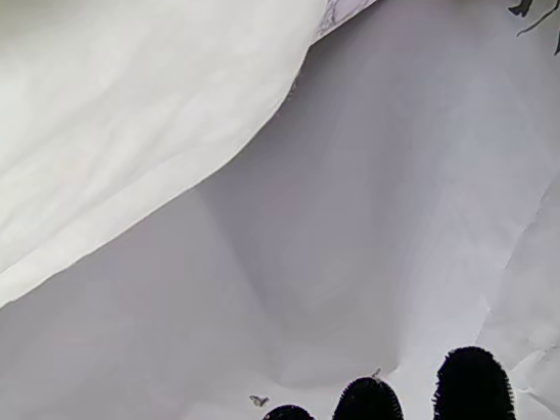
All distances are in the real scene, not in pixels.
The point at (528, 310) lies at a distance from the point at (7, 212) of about 69 cm.
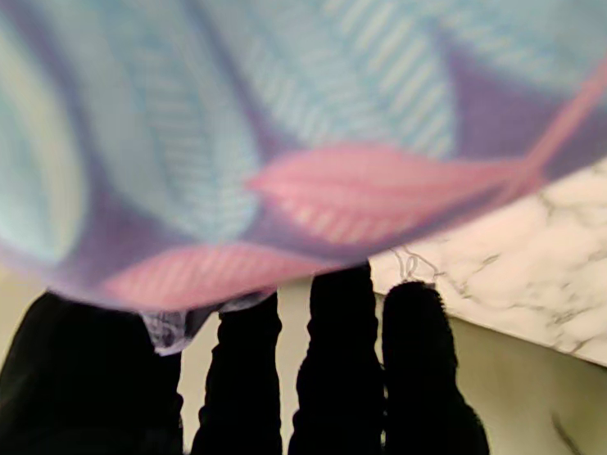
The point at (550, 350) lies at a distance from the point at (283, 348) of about 25 cm.
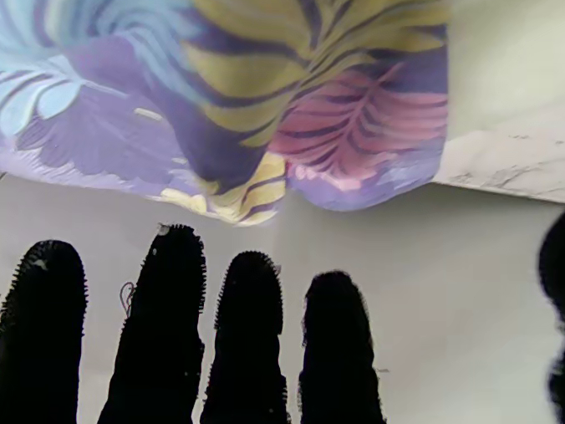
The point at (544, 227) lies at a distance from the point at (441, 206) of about 14 cm.
